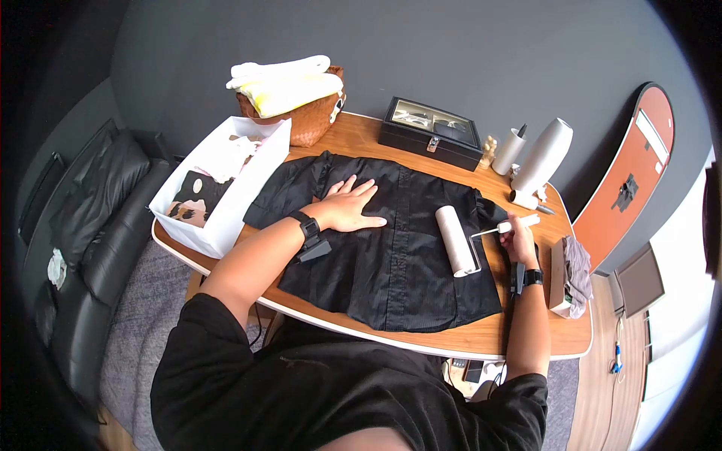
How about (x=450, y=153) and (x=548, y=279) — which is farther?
(x=450, y=153)

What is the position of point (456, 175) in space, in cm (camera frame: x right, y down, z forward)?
(25.9, -13.0, 64.1)

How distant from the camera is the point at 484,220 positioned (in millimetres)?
540

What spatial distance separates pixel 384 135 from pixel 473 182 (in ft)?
1.010

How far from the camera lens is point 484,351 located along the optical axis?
1.177 ft

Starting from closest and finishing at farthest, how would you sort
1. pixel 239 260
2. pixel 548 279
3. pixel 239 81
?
pixel 239 260 < pixel 239 81 < pixel 548 279

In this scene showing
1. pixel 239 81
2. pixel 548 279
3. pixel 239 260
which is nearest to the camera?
pixel 239 260

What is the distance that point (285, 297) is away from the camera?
0.380 meters

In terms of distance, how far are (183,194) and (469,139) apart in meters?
0.853

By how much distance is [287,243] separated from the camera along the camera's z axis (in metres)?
0.382

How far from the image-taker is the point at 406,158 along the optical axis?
65.2cm

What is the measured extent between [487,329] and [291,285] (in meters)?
0.398

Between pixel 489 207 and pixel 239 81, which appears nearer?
pixel 239 81

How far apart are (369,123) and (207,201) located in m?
0.581

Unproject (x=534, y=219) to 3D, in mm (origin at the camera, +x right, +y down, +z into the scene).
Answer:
(400, -1, 454)

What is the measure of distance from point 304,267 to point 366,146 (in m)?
0.413

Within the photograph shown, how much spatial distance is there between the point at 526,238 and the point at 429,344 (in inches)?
12.43

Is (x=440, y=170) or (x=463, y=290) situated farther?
(x=440, y=170)

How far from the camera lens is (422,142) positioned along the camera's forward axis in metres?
0.663

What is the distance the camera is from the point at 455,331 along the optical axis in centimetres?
38.1

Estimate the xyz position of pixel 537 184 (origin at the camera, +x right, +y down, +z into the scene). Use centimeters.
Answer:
(59.7, -12.4, 65.3)

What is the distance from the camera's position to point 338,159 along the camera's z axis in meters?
0.592

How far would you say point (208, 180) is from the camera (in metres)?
0.432
